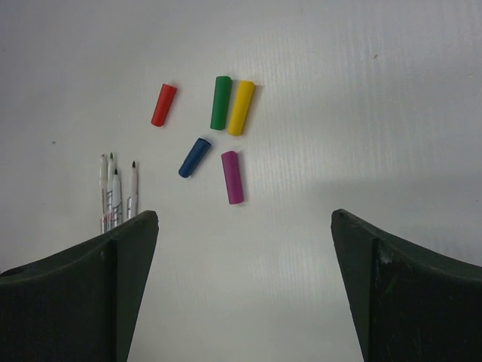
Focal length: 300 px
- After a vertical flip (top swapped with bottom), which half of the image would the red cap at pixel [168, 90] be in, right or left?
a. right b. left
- b. left
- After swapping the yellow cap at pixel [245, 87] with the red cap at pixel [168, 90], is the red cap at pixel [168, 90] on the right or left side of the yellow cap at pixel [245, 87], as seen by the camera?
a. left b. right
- b. right
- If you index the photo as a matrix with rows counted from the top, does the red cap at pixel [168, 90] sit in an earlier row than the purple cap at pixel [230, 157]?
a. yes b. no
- a. yes
